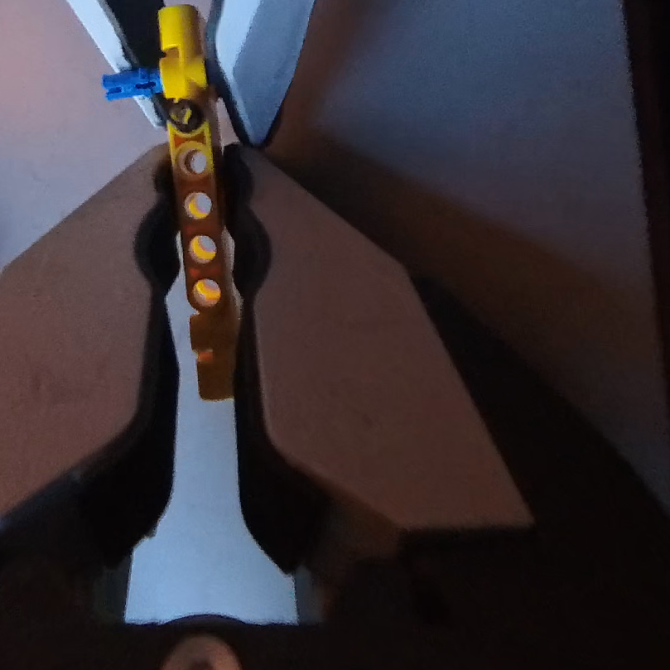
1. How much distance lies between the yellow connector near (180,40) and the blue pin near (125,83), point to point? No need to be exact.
Roughly 13 mm.
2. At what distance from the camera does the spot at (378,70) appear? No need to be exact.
Roughly 130 mm.
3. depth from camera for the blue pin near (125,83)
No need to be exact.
Roughly 111 mm.
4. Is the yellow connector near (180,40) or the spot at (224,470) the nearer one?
The yellow connector near (180,40).
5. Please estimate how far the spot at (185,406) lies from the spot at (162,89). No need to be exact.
Roughly 73 mm.
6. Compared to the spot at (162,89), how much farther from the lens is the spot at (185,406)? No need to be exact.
Roughly 42 mm.
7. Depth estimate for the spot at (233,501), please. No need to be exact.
Roughly 147 mm.
